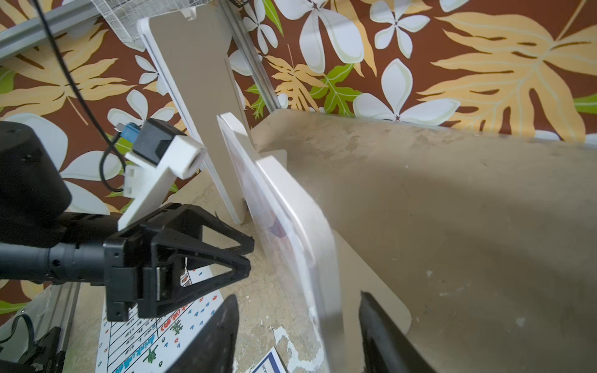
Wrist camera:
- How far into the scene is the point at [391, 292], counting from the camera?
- 23.3 centimetres
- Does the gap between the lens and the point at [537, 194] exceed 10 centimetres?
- Yep
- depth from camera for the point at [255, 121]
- 78.6 centimetres
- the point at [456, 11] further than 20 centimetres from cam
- Yep
